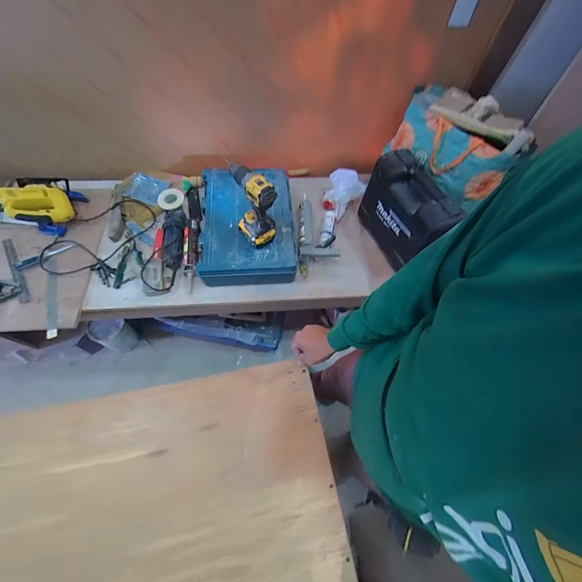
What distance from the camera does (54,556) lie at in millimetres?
527

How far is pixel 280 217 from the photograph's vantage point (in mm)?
1053

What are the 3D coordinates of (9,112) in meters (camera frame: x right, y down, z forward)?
(-1.009, -0.639, 1.023)

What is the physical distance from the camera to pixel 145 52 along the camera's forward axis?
3.031ft

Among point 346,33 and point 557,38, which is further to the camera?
point 557,38

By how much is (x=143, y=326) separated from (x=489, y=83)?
1.917m

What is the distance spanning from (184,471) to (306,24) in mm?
1256

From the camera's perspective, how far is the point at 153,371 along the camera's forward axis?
139.0cm

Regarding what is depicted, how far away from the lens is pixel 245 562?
537mm

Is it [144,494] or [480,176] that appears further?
[480,176]

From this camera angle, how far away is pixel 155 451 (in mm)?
614

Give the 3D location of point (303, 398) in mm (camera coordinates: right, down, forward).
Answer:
(30, 254, 676)

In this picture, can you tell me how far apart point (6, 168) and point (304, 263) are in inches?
50.54

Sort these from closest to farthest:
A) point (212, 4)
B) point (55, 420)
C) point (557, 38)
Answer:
point (55, 420), point (212, 4), point (557, 38)

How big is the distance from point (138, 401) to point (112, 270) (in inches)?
22.27

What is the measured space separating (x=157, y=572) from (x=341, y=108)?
1.582m

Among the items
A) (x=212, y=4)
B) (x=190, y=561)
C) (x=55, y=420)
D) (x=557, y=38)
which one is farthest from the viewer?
(x=557, y=38)

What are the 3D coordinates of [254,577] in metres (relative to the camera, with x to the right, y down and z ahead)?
(-0.068, 0.528, 0.526)

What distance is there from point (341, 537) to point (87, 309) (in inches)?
38.36

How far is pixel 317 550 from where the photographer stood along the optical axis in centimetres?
55.0

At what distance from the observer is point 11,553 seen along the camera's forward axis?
0.528 m

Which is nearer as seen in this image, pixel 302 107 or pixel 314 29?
pixel 314 29

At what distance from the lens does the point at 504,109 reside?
3.986 feet
